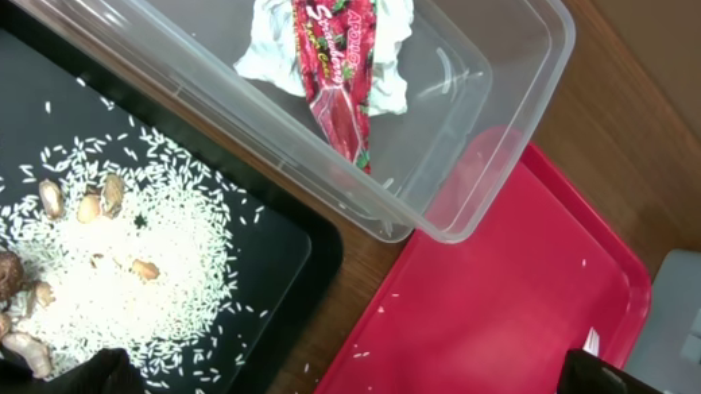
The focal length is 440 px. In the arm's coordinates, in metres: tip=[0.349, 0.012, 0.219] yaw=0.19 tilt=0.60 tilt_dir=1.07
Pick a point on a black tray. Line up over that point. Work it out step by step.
Black tray: at (0, 66)
Where the gripper would land: (217, 262)
Error right in the picture: about -0.124 m
Error up in the picture: about 0.118 m
Picture right, in the arm's axes = (cos(yaw), sin(yaw)) = (cos(0.19), sin(0.19)) = (0.982, 0.189)
Picture up, in the arm's axes = (-sin(yaw), cos(yaw)) = (-0.189, 0.982)
Move = error right * picture right + error up * picture up = -0.124 * (0.982, 0.189) + 0.118 * (-0.189, 0.982) = (-0.144, 0.092) m
Goal = tip + move = (0.349, 0.012) + (-0.144, 0.092) = (0.205, 0.104) m
Distance to move = sqrt((-0.144)^2 + 0.092^2) = 0.171 m
Lined up before moving (within 0.02 m)? 0.171 >= 0.02, so no
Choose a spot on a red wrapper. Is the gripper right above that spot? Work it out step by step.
Red wrapper: at (332, 6)
Where the gripper would land: (217, 262)
Error right in the picture: about 0.065 m
Error up in the picture: about 0.171 m
Picture right, in the arm's axes = (cos(yaw), sin(yaw)) = (cos(0.19), sin(0.19)) = (0.982, 0.189)
Picture up, in the arm's axes = (-sin(yaw), cos(yaw)) = (-0.189, 0.982)
Move = error right * picture right + error up * picture up = 0.065 * (0.982, 0.189) + 0.171 * (-0.189, 0.982) = (0.032, 0.180) m
Goal = tip + move = (0.349, 0.012) + (0.032, 0.180) = (0.381, 0.192) m
Distance to move = sqrt(0.032^2 + 0.180^2) = 0.183 m
Lined up (within 0.02 m)? 0.183 >= 0.02, so no
